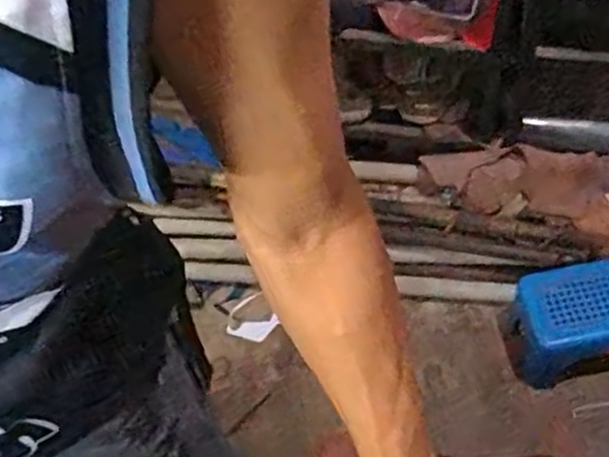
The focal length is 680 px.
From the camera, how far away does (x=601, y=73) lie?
127.5 cm

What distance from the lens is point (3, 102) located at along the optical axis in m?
0.198

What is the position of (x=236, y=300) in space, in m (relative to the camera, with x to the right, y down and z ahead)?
(-0.129, 0.151, 1.473)

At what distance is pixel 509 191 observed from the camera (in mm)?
1361

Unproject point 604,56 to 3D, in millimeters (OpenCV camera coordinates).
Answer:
(547, -316, 1175)

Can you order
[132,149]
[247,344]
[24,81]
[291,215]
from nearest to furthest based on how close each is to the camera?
[24,81]
[132,149]
[291,215]
[247,344]

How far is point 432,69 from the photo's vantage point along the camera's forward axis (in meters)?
1.388

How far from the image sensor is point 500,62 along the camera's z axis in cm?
132.1

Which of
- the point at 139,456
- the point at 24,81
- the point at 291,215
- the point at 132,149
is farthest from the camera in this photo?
the point at 139,456

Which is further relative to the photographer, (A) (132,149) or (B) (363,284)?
(B) (363,284)

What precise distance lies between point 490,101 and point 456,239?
29.5cm

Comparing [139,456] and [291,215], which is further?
[139,456]

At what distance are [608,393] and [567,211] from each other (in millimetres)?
381

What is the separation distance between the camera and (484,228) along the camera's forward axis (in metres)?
1.393

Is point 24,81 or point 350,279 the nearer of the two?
point 24,81

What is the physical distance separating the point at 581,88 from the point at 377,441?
1084 millimetres

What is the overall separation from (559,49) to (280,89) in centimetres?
104.5

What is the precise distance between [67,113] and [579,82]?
50.13 inches

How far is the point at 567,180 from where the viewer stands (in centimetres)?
135.0

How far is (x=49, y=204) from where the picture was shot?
24.2 cm

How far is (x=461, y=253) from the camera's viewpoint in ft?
4.628

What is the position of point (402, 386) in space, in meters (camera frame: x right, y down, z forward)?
(0.064, 0.101, 0.428)

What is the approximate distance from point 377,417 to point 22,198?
26.7cm
